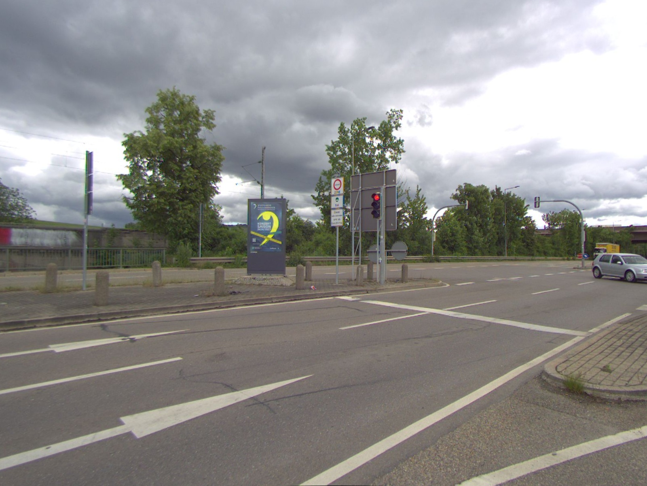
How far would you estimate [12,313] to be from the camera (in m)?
7.35

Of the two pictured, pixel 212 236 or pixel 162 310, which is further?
pixel 212 236

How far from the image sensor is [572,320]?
8004 millimetres

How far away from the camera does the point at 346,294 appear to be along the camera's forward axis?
37.9 feet

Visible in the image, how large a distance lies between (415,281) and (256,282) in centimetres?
610

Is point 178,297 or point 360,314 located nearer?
point 360,314

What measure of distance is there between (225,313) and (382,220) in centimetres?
910

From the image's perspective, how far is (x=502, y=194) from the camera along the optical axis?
61.1m

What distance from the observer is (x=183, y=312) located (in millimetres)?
8350

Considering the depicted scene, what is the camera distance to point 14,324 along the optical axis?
6.94 meters

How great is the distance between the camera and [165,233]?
24.4 meters

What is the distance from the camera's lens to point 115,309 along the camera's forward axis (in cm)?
806

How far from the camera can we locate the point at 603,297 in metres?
12.4

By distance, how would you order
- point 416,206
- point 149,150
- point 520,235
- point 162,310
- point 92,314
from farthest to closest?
1. point 520,235
2. point 416,206
3. point 149,150
4. point 162,310
5. point 92,314

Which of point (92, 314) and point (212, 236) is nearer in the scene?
point (92, 314)

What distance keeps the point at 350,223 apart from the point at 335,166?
20801mm

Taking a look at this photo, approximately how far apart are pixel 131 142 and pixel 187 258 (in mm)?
6927

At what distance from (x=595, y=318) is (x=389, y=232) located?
32989mm

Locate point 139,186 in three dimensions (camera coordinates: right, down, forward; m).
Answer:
(-10.34, -3.07, 22.92)

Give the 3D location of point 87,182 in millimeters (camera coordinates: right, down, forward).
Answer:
(-6575, -1619, 11379)

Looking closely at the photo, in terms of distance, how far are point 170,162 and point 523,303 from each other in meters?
20.2

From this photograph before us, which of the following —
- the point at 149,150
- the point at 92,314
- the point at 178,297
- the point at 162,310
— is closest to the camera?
the point at 92,314

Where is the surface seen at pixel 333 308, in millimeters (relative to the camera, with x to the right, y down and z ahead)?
(223, 1444, 9083)
